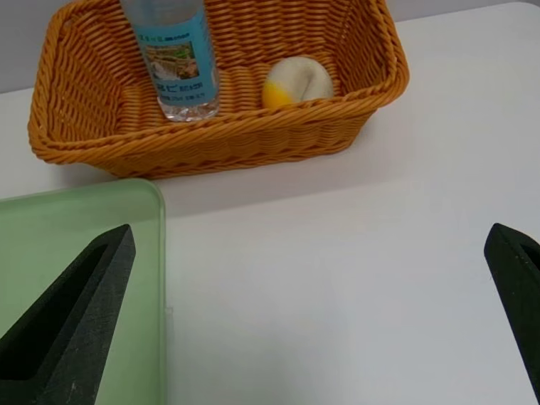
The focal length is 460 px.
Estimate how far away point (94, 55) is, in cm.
45.6
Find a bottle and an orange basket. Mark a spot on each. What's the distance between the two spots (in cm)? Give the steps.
Bottle: pixel (168, 22), depth ≈ 35.4 cm
Orange basket: pixel (98, 125), depth ≈ 43.6 cm
Difference across the image ≈ 10.1 cm
Depth difference = 43.6 - 35.4 = 8.2 cm
Straight-line distance = sqrt(difference across the image^2 + depth difference^2) = sqrt(10.1^2 + 8.2^2) = 13.0 cm
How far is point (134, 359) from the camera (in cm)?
35.0
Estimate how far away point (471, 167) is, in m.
0.399
